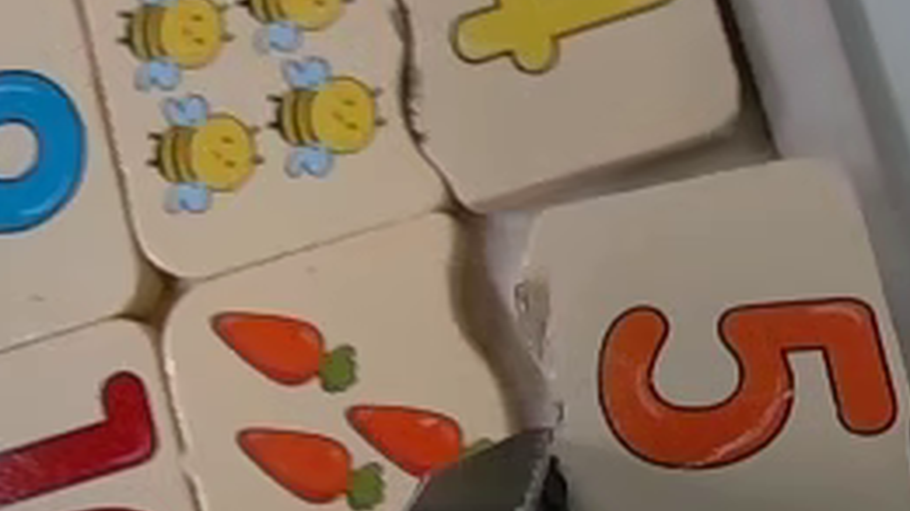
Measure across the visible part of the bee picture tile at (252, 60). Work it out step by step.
Actual span ≈ 2.7 cm
Edges: (107, 100), (394, 23)
Span in the image = √((394 − 107)² + (100 − 23)²) = 297 px
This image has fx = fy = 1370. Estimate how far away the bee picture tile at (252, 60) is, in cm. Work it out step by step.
Distance from the camera = focal length × actual span ÷ span in the image = 1370 × 2.7 ÷ 297 = 12.5 cm
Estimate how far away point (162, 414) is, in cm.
12.1
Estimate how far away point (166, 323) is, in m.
0.121
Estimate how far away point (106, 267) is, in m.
0.122
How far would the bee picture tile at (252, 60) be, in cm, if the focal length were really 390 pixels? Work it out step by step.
Distance from the camera = focal length × actual span ÷ span in the image = 390 × 2.7 ÷ 297 = 3.5 cm
